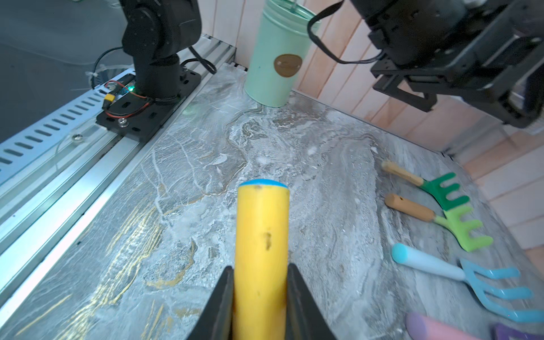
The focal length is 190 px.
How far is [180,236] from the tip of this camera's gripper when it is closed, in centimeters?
14.3

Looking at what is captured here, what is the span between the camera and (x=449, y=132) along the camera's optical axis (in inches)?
21.26

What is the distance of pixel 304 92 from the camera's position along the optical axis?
0.53m

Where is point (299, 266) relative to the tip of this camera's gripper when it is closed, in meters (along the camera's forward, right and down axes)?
(0.130, 0.045, 0.058)

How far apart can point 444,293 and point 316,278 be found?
0.20m

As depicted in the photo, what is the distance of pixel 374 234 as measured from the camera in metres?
0.29

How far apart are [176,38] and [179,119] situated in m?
0.11

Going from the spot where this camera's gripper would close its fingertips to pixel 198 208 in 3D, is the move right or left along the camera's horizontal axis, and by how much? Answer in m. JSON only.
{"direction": "left", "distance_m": 0.076}

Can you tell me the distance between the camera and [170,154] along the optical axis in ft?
0.87

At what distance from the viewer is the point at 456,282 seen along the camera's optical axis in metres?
0.28

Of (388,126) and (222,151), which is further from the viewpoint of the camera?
(388,126)

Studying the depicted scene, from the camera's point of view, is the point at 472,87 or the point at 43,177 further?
the point at 43,177

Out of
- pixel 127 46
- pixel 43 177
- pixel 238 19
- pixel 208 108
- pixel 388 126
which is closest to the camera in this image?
pixel 43 177

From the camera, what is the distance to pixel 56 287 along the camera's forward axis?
15.6 cm

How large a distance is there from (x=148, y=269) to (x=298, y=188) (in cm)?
21.1

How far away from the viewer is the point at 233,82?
1.391ft

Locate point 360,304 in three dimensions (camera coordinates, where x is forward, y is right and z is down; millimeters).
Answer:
(220, 116, 148)

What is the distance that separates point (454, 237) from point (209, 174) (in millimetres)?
440

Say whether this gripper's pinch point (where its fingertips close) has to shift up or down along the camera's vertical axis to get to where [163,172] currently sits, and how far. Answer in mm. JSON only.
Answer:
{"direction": "up", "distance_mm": 45}

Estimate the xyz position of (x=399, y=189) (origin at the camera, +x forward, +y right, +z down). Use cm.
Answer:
(37.2, 27.1, 4.1)

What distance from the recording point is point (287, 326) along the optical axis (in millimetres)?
62

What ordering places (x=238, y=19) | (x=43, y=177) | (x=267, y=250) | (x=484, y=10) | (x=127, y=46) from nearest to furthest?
(x=267, y=250) < (x=484, y=10) < (x=43, y=177) < (x=127, y=46) < (x=238, y=19)

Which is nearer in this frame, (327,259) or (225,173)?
(327,259)

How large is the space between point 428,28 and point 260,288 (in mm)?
220

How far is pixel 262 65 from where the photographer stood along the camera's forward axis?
13.96 inches

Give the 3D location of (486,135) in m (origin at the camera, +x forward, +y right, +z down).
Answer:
(0.523, 0.622, -0.084)

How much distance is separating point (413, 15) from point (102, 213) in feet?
1.09
